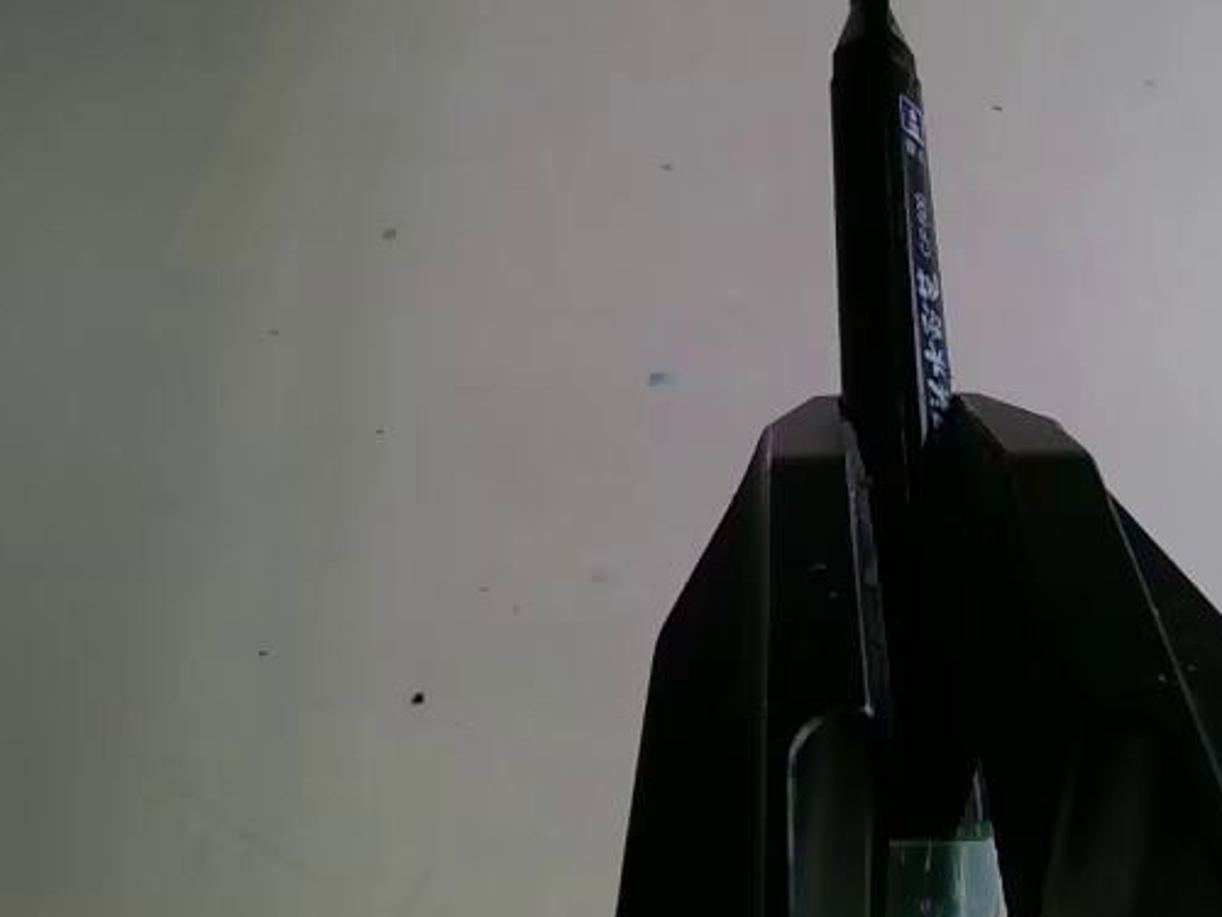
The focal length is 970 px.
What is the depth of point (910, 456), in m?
0.09
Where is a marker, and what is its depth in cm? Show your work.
Pixel: (888, 206)
Edges: (841, 394), (951, 388)
Span in the image = √((951 − 841)² + (394 − 388)²) = 110 px
Physical span ≈ 1.1 cm
Depth = focal length × physical span / span in the image = 970 × 1.1 / 110 = 9.7 cm
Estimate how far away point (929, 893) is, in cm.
7.5
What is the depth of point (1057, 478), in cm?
7.1
